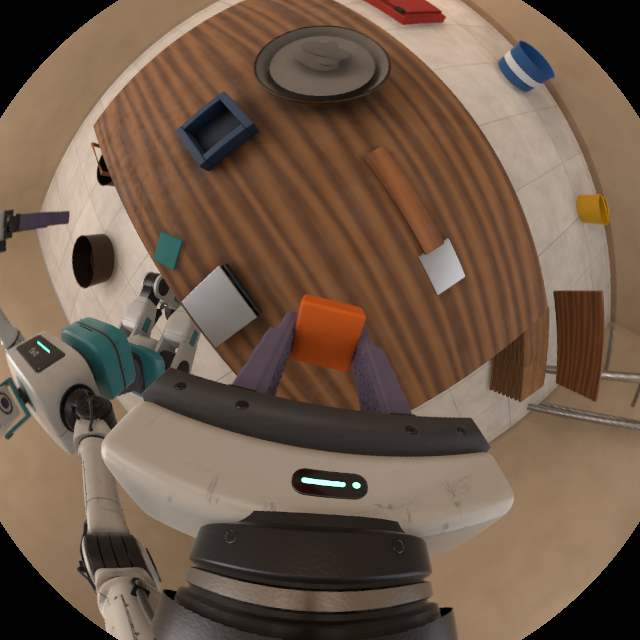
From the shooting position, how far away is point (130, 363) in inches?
19.08

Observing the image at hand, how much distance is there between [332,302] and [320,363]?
49 millimetres

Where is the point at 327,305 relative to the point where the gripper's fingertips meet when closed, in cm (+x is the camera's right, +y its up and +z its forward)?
(0.1, 2.0, -4.3)

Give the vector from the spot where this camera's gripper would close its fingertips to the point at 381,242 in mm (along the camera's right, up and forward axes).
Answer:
(108, 152, 184)

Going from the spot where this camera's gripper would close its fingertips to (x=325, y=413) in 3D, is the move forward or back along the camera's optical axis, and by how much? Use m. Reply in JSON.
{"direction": "back", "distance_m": 0.135}

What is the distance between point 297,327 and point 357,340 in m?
0.046

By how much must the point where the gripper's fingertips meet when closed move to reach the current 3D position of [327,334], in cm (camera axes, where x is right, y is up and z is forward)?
(0.1, -0.1, -3.9)

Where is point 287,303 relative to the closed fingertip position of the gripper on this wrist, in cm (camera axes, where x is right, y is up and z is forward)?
(-6.7, 4.1, 22.9)

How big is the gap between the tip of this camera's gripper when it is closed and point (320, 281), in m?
0.228

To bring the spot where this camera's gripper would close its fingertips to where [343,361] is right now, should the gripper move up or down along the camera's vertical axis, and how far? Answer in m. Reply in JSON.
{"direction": "down", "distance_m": 0.023}

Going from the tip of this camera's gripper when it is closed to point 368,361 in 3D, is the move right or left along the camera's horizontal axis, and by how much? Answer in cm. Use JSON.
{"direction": "right", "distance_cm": 2.6}

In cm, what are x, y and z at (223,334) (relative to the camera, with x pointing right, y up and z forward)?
(-19.0, -2.9, 42.1)

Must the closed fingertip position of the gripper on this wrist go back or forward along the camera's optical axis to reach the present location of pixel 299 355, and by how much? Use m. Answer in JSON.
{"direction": "back", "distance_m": 0.032}

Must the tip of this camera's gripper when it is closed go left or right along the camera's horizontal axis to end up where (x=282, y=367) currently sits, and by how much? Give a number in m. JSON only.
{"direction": "left", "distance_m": 0.028}

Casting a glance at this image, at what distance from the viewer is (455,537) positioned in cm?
3.8

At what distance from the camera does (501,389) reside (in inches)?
51.30

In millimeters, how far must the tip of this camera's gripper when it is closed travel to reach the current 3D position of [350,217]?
264

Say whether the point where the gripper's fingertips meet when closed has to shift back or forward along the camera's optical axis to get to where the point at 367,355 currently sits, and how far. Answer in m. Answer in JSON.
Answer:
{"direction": "back", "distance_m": 0.061}

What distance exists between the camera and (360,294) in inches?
16.77

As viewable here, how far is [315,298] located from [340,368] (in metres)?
0.059
